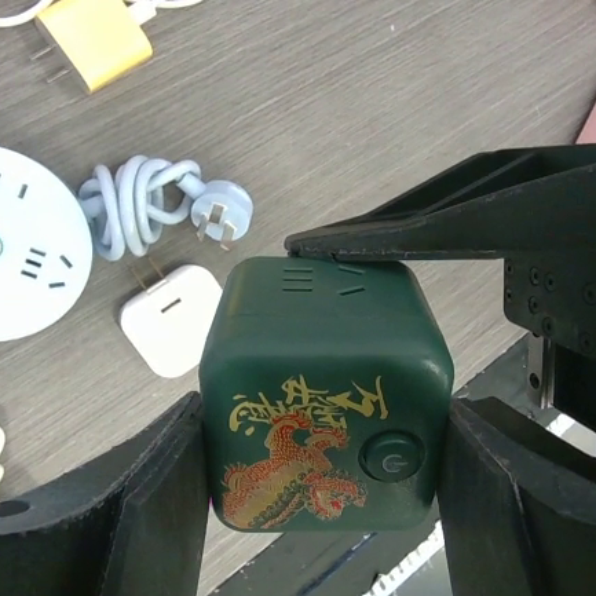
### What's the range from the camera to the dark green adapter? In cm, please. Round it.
11

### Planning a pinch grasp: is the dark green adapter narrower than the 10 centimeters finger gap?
Yes

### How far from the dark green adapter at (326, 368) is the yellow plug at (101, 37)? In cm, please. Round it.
27

